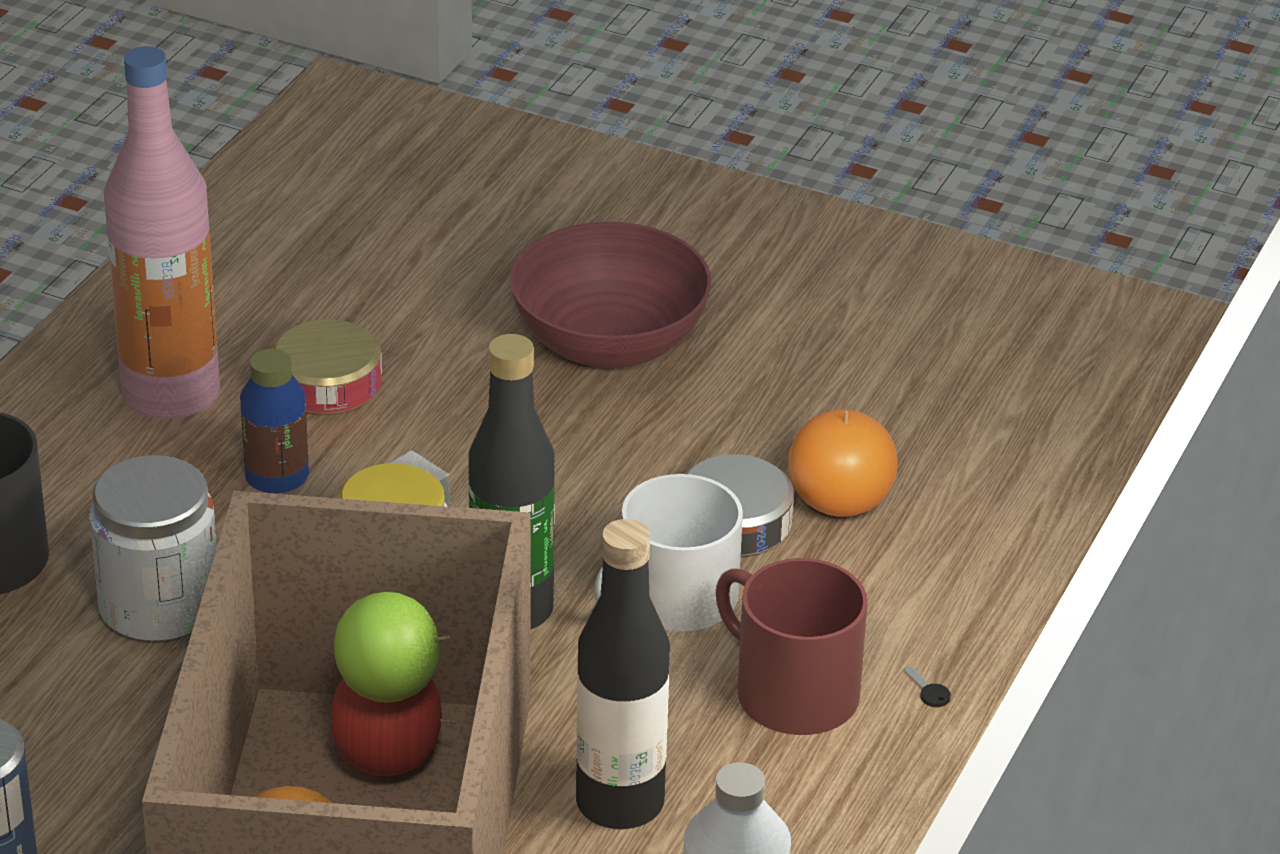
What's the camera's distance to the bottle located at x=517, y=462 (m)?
2.36

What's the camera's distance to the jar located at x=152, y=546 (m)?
2.38

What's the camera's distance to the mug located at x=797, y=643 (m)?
2.32

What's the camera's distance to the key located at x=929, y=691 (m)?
2.41

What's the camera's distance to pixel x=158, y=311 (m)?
2.58

